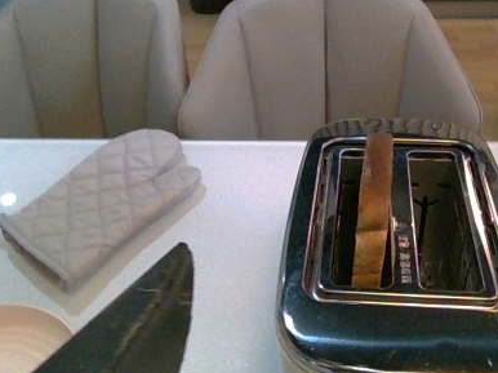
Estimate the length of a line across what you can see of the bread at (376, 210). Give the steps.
True size ~ 1.9 cm
Edge pixels: (357, 209), (389, 211)
Size in pixels = sqrt((389 - 357)**2 + (211 - 209)**2) = 32 px
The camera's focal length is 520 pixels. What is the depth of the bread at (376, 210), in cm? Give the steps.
Distance = focal length * true size / size in pixels = 520 * 1.9 / 32 = 30.9 cm
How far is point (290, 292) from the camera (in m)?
0.293
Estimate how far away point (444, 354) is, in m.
0.261
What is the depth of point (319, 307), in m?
0.285
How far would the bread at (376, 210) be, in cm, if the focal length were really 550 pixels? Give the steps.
Distance = focal length * true size / size in pixels = 550 * 1.9 / 32 = 32.7 cm
